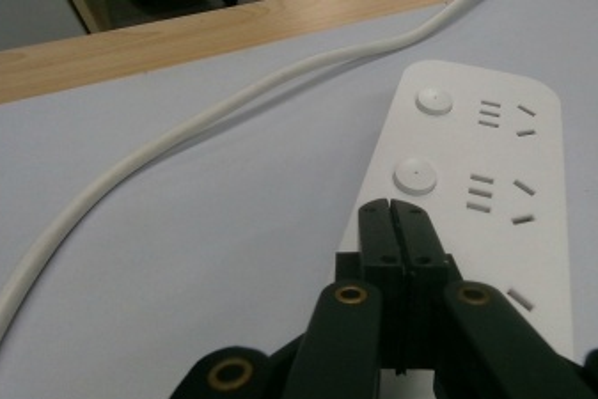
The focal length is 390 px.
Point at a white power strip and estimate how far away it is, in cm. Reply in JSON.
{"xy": [467, 156], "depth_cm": 13.8}
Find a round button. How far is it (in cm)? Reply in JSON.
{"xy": [414, 172], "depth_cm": 13.0}
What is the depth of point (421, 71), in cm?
16.8
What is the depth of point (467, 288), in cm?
7.3
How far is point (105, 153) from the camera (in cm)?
17.5
